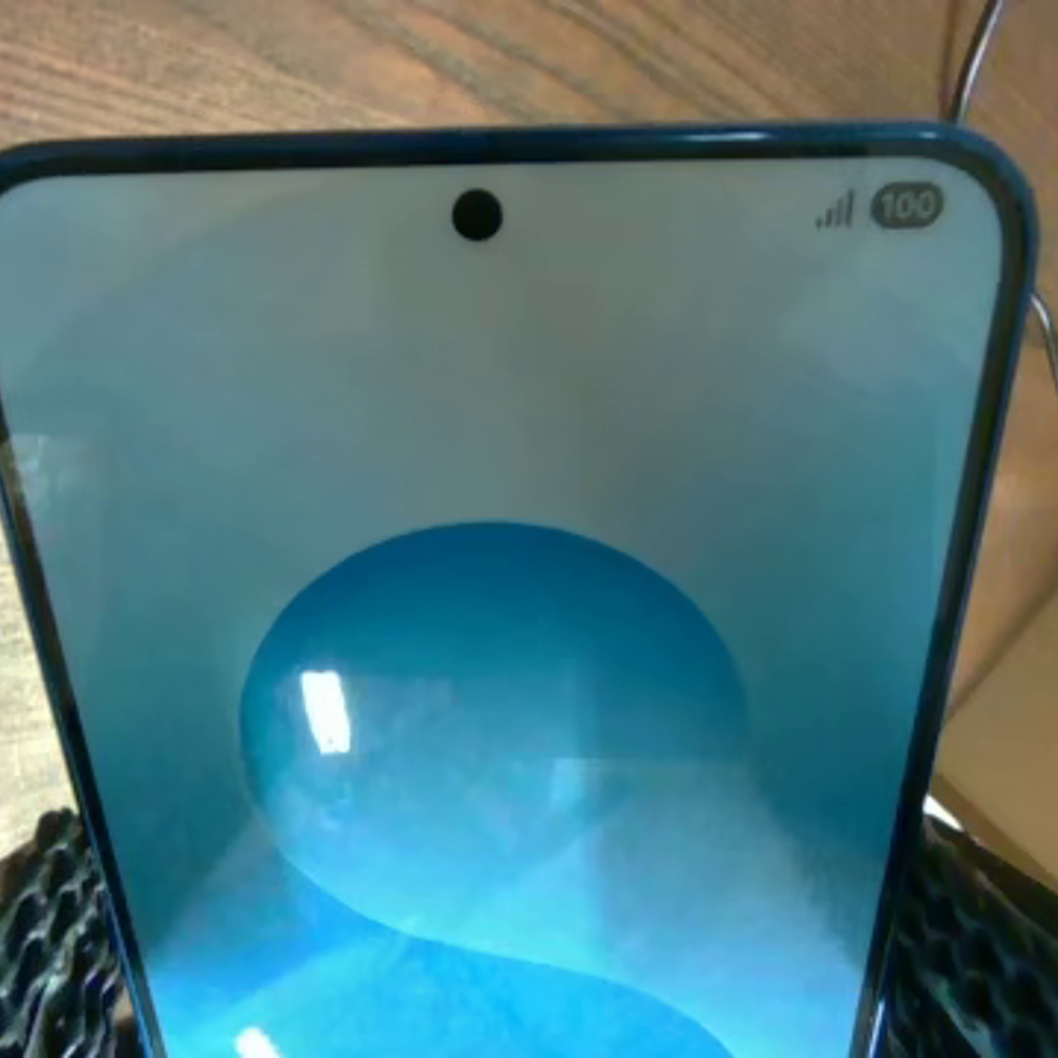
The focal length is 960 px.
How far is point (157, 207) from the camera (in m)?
0.067
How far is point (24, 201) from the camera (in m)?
0.067
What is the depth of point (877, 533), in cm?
7.5
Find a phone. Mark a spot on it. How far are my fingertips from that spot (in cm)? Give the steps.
Where the fingertips would meet: pixel (501, 869), depth ≈ 9.5 cm
Phone: pixel (492, 421), depth ≈ 7.2 cm
Forward = object depth − fingertip depth = 7.2 − 9.5 = -2.3 cm
Right of the fingertips ≈ 0.0 cm
Down from the fingertips ≈ -4.2 cm
Distance = √(forward² + right² + down²) = √((-2.3)² + 0.0² + (-4.2)²) = 4.8 cm
